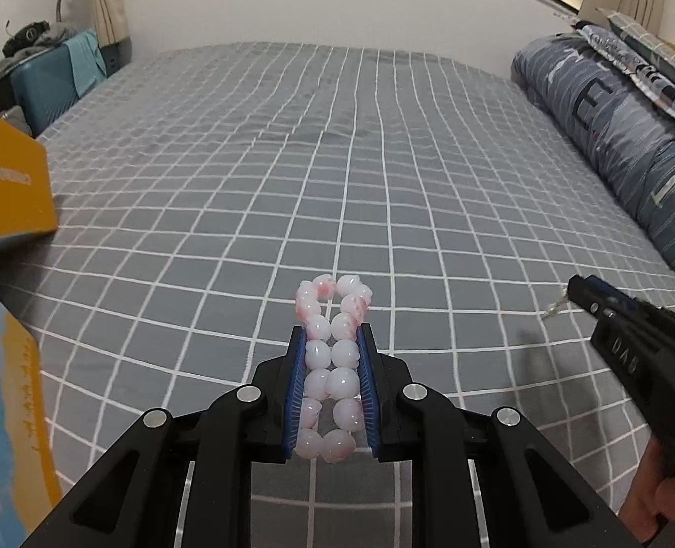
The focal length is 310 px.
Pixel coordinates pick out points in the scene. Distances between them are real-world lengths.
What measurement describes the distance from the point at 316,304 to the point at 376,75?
31.19 inches

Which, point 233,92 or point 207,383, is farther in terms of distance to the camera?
point 233,92

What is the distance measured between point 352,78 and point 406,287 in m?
0.658

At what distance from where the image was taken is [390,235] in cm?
30.6

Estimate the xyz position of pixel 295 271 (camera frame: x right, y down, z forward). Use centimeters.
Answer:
(-3.6, -0.2, 26.1)

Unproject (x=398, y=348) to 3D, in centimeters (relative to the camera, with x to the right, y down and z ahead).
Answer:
(4.5, 5.5, 21.7)

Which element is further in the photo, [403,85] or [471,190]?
[403,85]

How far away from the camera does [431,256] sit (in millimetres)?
290

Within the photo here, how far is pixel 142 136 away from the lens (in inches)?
17.54

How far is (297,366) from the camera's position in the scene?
0.294 feet

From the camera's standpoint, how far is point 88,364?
6.78 inches

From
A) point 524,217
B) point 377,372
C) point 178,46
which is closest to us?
point 377,372

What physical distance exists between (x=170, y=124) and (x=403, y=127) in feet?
1.471

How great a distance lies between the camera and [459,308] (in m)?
0.247

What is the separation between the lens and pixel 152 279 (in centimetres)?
23.7

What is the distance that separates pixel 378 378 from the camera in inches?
3.27

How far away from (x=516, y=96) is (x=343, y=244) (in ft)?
2.891

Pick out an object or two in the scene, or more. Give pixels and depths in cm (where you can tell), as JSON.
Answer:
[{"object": "grey checked bedsheet", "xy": [332, 160], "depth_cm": 40.8}, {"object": "rolled blue striped quilt", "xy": [632, 146]}, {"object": "pink-and-white bead bracelet", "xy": [332, 364]}]
